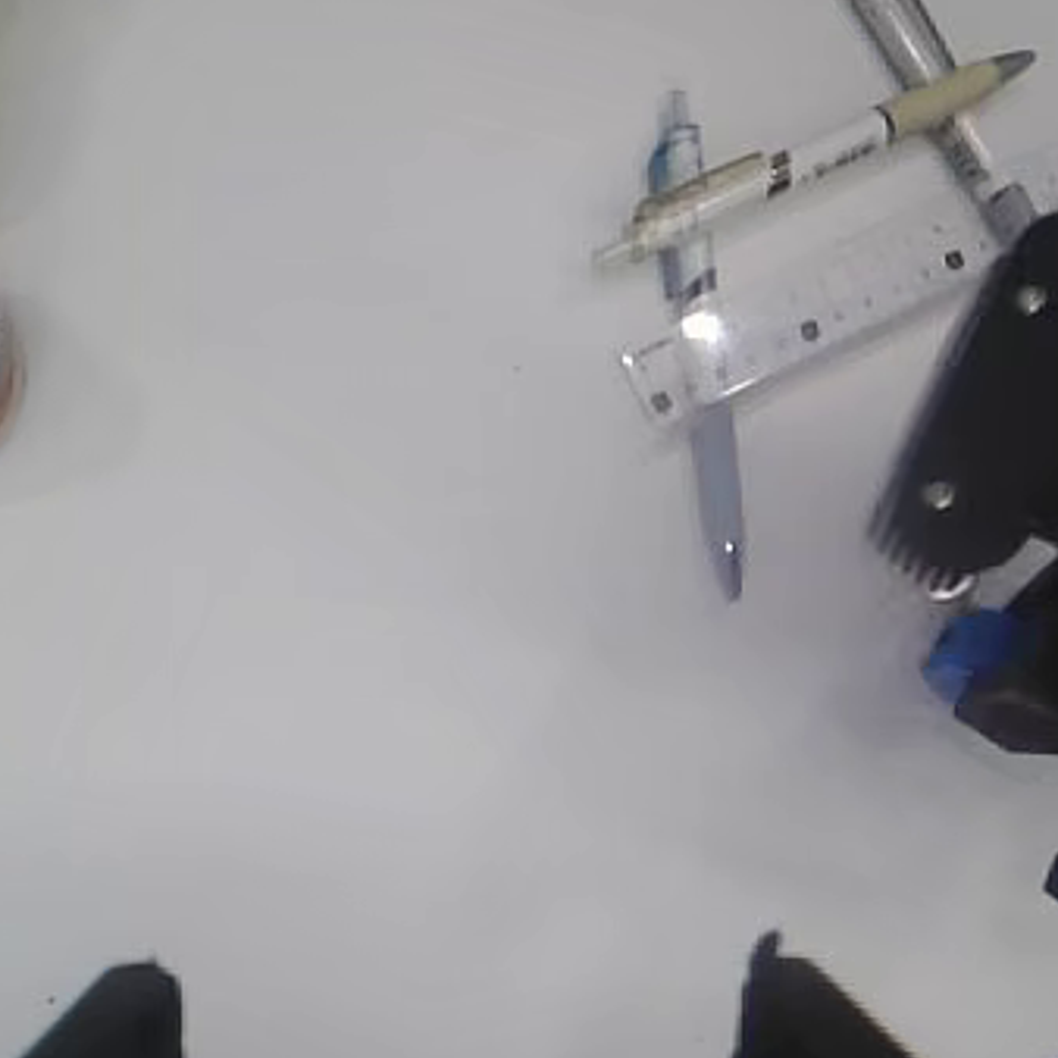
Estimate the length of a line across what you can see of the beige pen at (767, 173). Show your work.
True size ≈ 13.6 cm
Edges: (602, 247), (1031, 56)
Size in the image = √((1031 − 602)² + (247 − 56)²) = 470 px
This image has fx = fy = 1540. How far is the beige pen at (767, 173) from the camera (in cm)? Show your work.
Depth = focal length × true size / size in the image = 1540 × 13.6 / 470 = 44.6 cm
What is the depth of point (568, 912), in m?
0.426
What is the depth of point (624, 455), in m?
0.441
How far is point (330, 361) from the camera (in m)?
0.433
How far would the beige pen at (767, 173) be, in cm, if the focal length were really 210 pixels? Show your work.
Depth = focal length × true size / size in the image = 210 × 13.6 / 470 = 6.1 cm
